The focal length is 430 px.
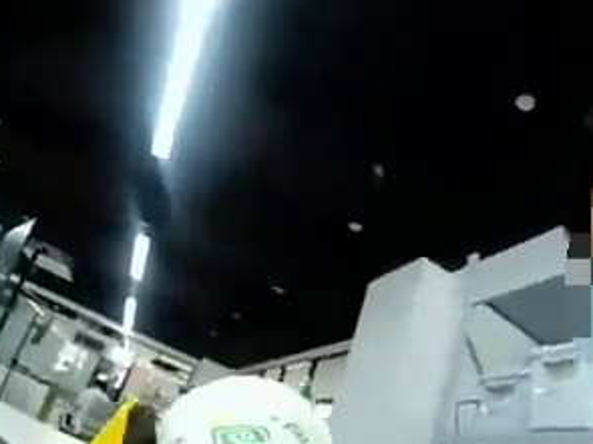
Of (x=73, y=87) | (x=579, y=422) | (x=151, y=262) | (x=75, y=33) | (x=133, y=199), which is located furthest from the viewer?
(x=151, y=262)

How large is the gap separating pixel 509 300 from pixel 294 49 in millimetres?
1557

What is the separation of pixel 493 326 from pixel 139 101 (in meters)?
2.449

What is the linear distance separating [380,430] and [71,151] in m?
3.177

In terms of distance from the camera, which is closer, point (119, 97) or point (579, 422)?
point (579, 422)

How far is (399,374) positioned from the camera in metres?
2.377

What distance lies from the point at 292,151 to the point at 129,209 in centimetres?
183.8

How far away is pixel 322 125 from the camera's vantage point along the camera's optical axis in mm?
2483

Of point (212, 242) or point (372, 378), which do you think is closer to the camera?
point (372, 378)

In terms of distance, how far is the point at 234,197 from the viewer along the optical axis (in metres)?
3.242

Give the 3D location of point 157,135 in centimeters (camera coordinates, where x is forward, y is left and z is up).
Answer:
(257.5, 85.4, 57.3)

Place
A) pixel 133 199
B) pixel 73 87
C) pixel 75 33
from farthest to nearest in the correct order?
pixel 133 199, pixel 73 87, pixel 75 33

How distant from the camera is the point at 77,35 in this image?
2230 mm

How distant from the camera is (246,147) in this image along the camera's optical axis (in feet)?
9.124

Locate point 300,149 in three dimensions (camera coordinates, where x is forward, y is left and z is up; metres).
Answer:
(2.689, -0.033, 0.461)

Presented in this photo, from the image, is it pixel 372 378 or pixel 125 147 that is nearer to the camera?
pixel 372 378

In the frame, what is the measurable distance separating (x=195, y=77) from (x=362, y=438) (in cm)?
240.4

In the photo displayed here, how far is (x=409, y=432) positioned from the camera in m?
2.070

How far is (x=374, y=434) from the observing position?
2269mm

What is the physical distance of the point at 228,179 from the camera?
3086mm

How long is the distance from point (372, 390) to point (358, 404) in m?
0.147

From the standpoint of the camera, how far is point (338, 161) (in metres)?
2.675

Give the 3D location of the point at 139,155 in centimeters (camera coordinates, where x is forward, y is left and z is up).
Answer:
(309.1, 117.3, 54.2)
